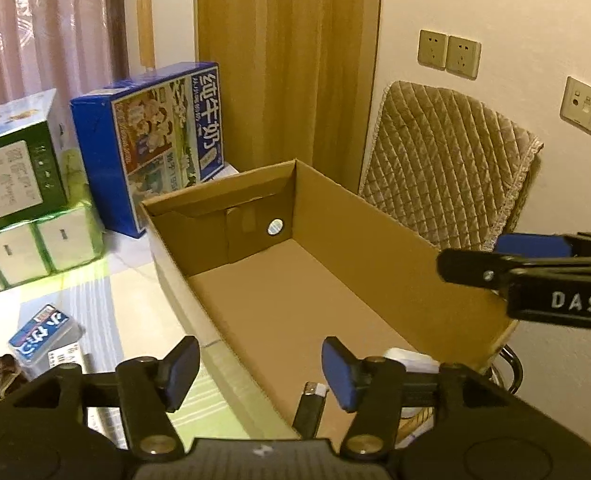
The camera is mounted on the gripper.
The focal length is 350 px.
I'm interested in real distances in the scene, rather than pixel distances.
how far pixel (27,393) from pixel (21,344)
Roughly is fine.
The distance is about 35 centimeters.
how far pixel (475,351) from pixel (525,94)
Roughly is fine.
The distance is about 59 centimeters.
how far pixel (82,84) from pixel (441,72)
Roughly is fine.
The distance is about 130 centimeters.
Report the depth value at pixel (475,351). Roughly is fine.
Roughly 31 centimeters.
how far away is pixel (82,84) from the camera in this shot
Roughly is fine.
It's roughly 115 centimeters from the lens.
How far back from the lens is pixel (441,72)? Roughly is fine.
About 74 centimeters from the camera.
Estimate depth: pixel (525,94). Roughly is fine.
About 58 centimeters from the camera.
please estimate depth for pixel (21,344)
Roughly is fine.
That's 30 centimeters.
